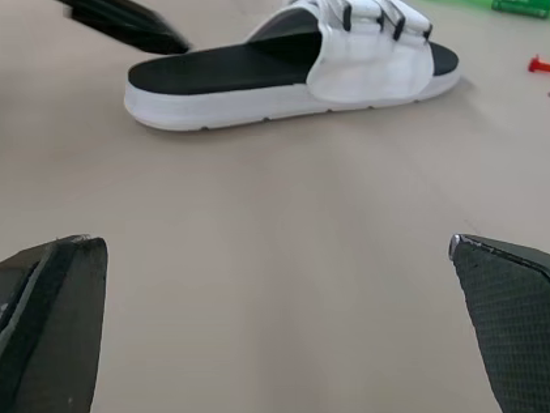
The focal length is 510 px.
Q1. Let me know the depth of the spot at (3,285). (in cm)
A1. 6.8 centimetres

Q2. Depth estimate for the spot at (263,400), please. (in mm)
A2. 177 millimetres

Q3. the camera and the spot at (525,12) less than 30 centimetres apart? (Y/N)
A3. N

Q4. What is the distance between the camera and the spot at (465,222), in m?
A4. 0.270 metres

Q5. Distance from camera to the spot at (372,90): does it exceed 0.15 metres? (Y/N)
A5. Y

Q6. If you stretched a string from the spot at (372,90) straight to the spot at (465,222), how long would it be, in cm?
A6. 11.9 centimetres

